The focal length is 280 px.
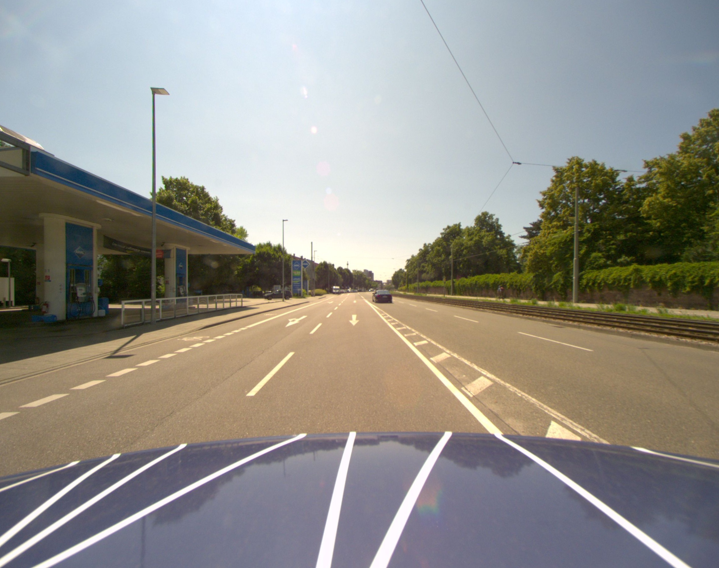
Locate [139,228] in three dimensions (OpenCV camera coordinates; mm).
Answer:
(-11078, -2780, 14060)

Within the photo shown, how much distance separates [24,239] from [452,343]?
25146mm

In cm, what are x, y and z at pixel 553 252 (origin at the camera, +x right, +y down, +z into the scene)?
(1931, -311, 2868)

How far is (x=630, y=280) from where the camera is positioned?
21654mm

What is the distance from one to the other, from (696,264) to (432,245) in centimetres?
6236

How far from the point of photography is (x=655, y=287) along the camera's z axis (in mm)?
19935

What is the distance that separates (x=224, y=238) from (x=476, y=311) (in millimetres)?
18342

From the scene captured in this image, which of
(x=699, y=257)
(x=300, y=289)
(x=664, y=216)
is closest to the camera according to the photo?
(x=699, y=257)

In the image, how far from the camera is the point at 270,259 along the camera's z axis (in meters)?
55.3

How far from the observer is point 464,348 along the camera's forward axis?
774 cm

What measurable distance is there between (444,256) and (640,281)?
46.8 m

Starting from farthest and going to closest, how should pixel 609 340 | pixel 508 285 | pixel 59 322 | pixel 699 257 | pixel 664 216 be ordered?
pixel 508 285 > pixel 664 216 > pixel 699 257 > pixel 59 322 > pixel 609 340

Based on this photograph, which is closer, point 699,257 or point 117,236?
point 117,236

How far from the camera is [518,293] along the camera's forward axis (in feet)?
118

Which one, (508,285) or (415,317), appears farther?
(508,285)

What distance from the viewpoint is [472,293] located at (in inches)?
1931

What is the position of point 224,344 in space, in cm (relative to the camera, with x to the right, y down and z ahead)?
(-437, 198, 899)

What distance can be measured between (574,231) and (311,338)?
98.1 feet

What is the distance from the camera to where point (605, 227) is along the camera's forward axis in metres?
26.9

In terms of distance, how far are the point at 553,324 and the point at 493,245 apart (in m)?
45.6

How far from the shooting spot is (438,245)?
80.3 meters

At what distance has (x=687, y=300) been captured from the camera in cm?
1824

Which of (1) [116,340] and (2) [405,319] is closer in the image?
(1) [116,340]
